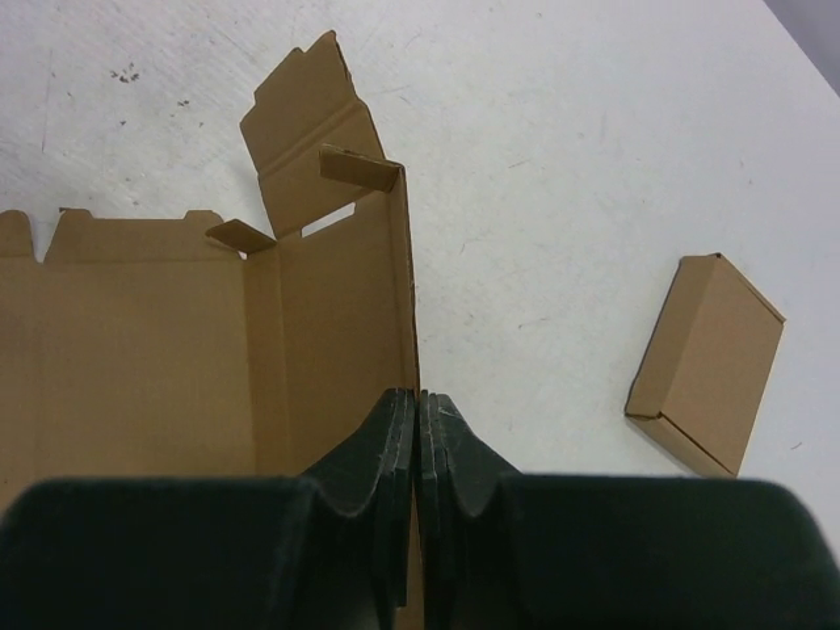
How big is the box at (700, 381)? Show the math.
Actual size ≈ 13.6 cm
Opposite edges: (676, 455), (738, 270)
Size in the image = √((738 - 676)² + (455 - 270)²) = 195 px
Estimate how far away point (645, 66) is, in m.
0.382
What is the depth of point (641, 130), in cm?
37.2
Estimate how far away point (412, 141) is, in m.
0.292
